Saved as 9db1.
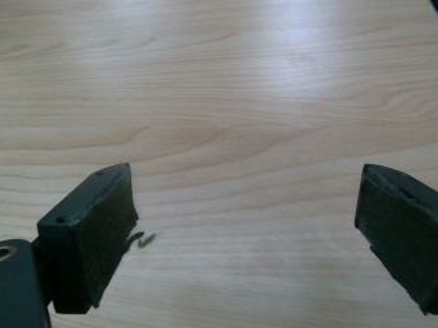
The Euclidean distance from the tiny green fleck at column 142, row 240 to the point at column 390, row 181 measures 4.4 in.
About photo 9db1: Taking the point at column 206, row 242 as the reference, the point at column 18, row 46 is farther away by 4.8 in.
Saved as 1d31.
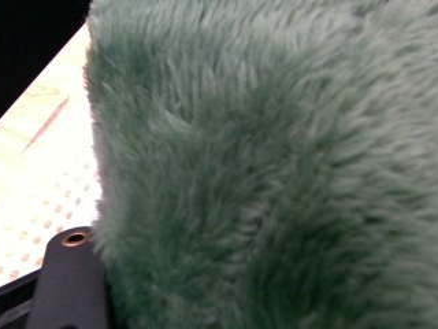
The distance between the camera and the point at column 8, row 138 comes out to 14.8 in.
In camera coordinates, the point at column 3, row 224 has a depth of 9.6 in.
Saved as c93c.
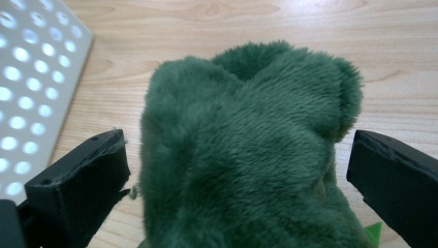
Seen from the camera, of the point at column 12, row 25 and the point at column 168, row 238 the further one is the point at column 12, row 25.
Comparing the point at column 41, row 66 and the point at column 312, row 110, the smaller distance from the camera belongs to the point at column 312, row 110.
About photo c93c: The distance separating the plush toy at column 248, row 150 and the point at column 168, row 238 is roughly 1.6 in.
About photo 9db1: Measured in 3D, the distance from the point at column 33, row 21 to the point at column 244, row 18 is 8.1 in.
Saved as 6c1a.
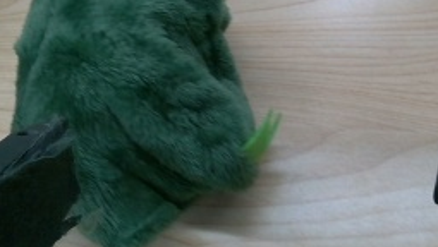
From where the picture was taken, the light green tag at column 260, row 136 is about 5.7 in away.
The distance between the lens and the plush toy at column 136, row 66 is 5.3 in.
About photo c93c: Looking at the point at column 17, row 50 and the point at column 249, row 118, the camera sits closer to the point at column 249, row 118.
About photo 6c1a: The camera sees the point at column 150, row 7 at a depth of 5.6 in.
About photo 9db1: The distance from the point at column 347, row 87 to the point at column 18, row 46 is 10.8 in.
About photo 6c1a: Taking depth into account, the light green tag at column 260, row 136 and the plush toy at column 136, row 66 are 2.1 in apart.
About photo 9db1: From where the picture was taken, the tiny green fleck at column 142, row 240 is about 5.7 in away.
